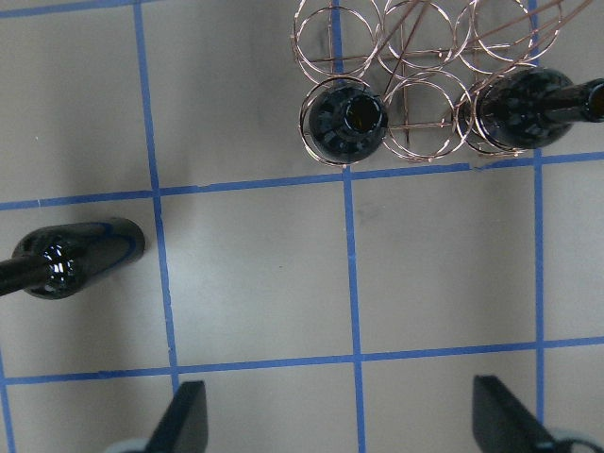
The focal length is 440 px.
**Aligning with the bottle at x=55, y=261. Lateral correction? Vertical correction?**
Left: 23.9 cm, then up: 0.4 cm

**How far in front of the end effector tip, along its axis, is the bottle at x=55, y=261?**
23.8 cm

